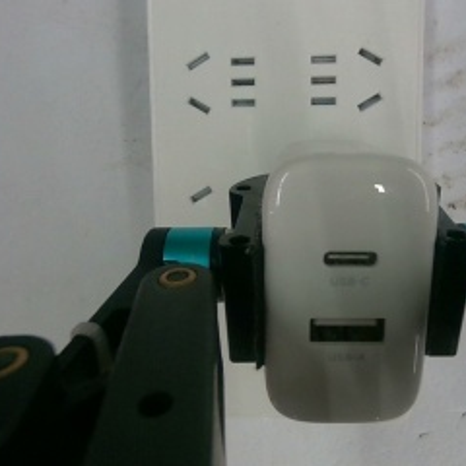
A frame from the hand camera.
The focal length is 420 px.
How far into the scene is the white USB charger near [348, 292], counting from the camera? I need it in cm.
Approximately 8 cm
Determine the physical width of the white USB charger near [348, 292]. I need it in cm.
Approximately 3 cm
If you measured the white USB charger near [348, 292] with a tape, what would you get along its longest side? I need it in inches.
Approximately 2 in
